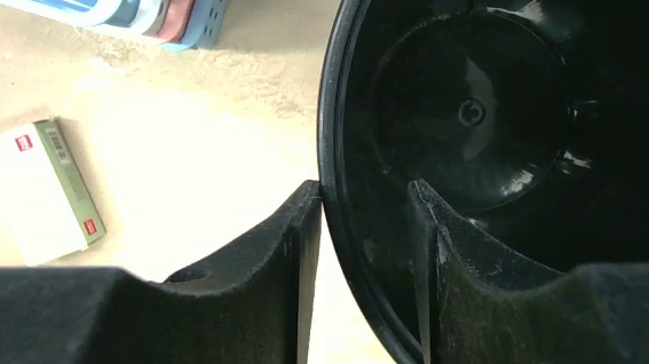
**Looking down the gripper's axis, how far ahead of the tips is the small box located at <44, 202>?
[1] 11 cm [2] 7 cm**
[1]

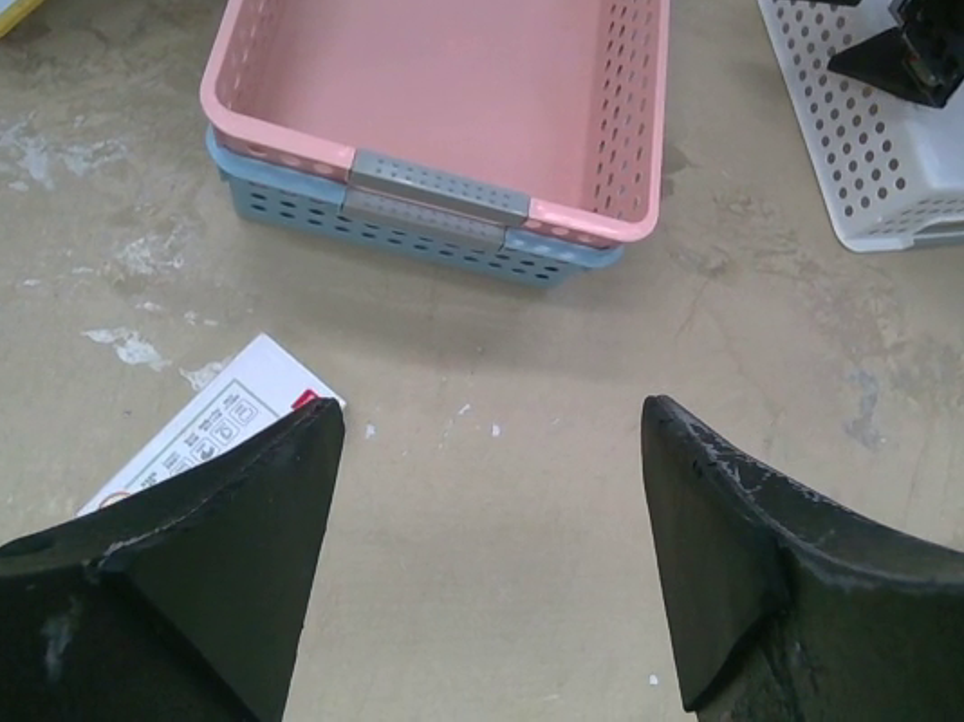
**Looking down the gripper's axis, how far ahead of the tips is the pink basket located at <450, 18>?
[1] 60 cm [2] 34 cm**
[2]

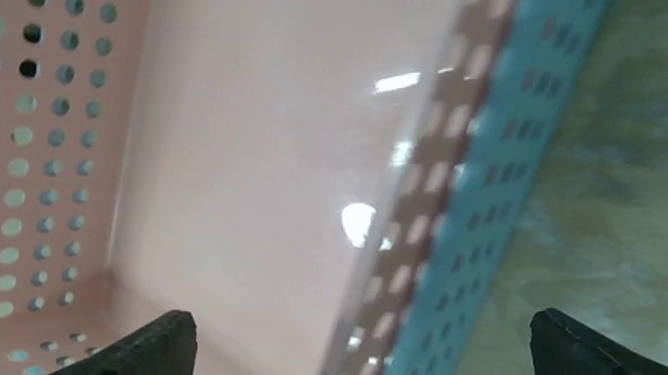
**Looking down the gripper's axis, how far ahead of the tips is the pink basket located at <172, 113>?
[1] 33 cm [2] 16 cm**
[2]

